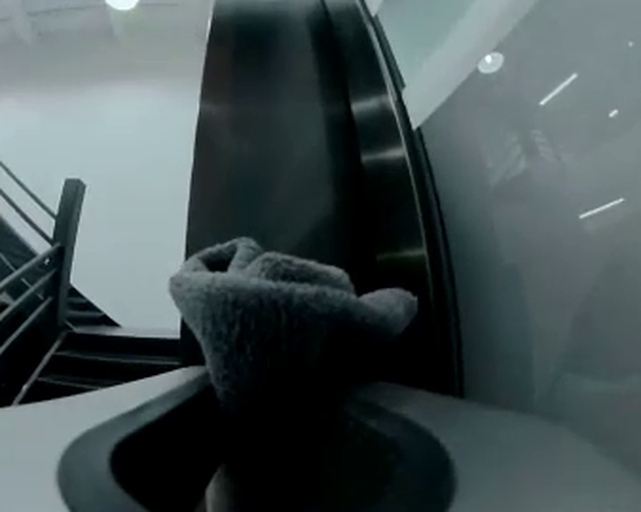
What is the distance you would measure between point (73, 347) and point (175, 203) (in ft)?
6.390

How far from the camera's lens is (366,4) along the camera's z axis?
0.316 meters

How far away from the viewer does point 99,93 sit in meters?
2.718

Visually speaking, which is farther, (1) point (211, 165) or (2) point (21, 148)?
(2) point (21, 148)

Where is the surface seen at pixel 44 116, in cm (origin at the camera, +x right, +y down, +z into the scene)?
(-356.2, -177.2, 232.1)

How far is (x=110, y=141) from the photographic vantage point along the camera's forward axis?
8.997 feet

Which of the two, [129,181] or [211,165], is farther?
[129,181]

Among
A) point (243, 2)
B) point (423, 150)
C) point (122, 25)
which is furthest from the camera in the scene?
point (122, 25)

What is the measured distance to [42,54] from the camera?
232.8 cm

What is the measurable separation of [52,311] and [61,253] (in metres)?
0.491

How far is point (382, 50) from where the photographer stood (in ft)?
0.964

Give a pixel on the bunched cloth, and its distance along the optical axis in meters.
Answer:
[287,304], 0.079 meters

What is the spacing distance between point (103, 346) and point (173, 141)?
258.8 cm

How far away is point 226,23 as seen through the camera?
1.129 feet

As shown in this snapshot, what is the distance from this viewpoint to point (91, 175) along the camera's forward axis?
2.606 m

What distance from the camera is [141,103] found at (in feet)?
9.745

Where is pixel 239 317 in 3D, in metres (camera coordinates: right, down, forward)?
(-0.023, 0.018, 0.079)

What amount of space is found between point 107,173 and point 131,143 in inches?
20.28
